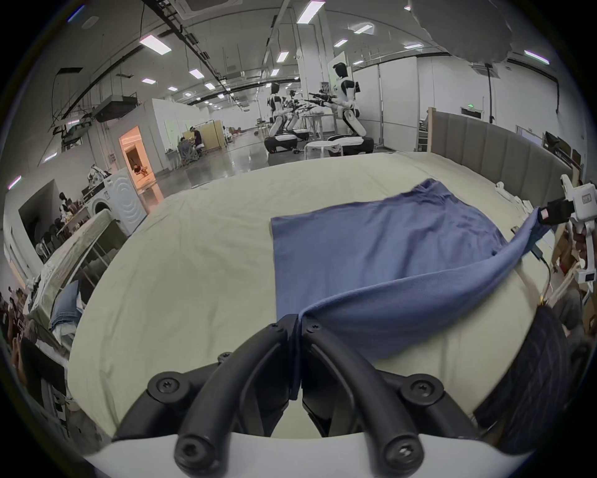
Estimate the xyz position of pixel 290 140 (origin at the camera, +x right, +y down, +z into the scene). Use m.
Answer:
(-0.175, -2.132, 3.395)

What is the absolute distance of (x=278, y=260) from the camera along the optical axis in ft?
1.19

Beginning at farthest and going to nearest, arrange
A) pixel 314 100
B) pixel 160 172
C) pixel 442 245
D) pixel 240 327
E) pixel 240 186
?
pixel 160 172, pixel 314 100, pixel 240 186, pixel 442 245, pixel 240 327

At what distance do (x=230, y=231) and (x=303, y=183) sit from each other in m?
0.36

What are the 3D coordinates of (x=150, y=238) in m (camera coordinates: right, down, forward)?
(-0.594, -0.005, 0.544)

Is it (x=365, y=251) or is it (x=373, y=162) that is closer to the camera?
(x=365, y=251)

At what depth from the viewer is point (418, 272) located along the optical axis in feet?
0.92

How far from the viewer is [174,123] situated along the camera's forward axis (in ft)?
16.55

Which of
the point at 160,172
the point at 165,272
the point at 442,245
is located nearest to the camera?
the point at 442,245

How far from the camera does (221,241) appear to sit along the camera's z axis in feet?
1.47

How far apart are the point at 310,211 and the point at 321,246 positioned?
159mm

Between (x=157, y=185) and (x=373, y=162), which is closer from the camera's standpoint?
(x=373, y=162)

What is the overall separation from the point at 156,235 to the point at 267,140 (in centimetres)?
355.3

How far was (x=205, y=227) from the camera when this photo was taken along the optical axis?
0.52m

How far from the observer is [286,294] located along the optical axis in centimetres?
29.5

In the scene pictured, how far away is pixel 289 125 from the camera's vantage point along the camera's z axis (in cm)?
430.6

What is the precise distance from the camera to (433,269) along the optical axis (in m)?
0.28

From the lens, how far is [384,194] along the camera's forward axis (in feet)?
1.75

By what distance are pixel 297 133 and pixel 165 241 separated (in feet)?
15.61

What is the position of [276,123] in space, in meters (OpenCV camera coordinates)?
(-0.476, -2.501, 3.247)

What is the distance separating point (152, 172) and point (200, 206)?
24.123 feet

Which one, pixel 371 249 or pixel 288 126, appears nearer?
pixel 371 249

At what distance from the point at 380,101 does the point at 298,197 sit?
3.56 meters
